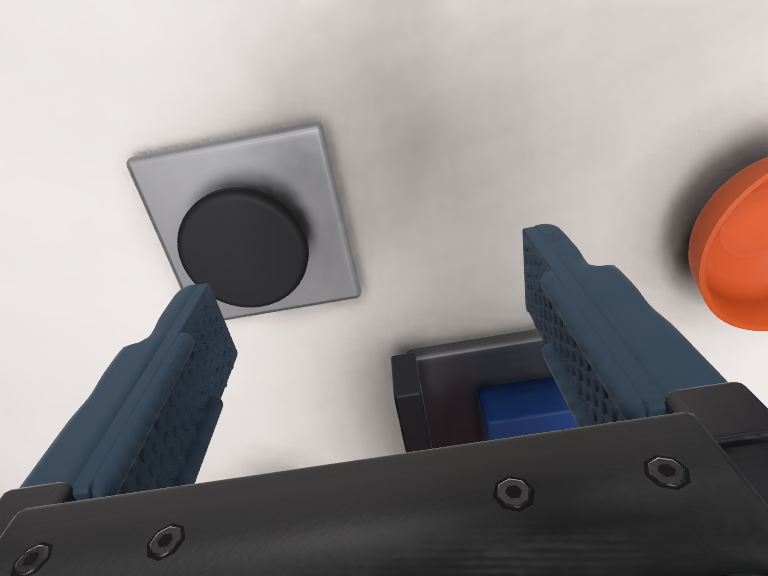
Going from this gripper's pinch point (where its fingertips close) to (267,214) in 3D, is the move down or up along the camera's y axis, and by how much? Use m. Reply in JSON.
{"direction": "up", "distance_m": 0.040}

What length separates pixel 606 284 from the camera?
109mm

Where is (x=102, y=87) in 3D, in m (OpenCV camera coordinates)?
(-0.146, -0.104, 0.253)

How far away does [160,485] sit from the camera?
4.15 inches

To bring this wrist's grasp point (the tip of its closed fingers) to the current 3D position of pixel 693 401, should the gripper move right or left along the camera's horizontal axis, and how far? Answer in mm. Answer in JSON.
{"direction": "right", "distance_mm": 52}

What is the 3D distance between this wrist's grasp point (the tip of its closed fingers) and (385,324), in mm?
180

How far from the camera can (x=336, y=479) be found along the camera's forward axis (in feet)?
0.21

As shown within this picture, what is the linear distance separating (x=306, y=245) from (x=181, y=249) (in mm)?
66

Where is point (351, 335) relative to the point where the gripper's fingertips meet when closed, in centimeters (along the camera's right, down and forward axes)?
(-1.8, 3.1, 18.2)

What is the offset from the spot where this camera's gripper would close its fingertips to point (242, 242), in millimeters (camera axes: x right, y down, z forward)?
(-71, -26, 106)

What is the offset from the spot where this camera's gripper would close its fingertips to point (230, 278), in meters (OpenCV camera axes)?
(-0.081, -0.007, 0.116)

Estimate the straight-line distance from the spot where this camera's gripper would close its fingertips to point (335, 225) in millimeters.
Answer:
139

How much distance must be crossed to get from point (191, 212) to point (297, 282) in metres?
0.07

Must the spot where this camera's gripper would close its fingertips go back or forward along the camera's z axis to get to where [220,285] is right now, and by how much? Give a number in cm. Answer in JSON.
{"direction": "forward", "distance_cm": 11.8}

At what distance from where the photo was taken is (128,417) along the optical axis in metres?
0.10

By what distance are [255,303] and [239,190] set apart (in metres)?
0.07

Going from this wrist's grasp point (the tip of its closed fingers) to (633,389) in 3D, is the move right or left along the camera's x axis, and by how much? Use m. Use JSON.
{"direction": "right", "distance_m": 0.046}

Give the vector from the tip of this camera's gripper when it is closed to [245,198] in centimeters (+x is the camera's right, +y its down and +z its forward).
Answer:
(-6.6, -4.7, 9.4)

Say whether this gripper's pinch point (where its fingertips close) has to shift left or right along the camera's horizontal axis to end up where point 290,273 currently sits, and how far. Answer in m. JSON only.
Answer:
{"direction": "left", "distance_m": 0.048}

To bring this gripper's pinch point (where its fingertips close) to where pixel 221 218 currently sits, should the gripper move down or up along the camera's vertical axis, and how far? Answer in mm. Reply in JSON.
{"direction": "up", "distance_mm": 38}
